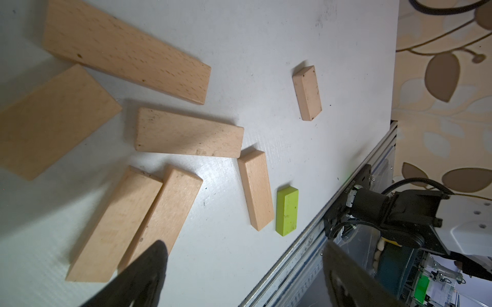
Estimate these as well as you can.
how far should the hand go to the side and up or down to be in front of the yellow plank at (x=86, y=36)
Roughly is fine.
9 cm left / 10 cm up.
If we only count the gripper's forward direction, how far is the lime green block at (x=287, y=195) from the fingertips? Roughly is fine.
12 cm.
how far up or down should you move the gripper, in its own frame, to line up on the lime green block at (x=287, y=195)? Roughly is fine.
6 cm down.
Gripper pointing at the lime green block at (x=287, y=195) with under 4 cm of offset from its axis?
Nope.
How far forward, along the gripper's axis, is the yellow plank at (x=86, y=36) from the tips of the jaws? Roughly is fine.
5 cm.
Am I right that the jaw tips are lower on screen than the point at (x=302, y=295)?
Nope.
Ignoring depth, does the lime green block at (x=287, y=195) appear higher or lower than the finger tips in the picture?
Higher.
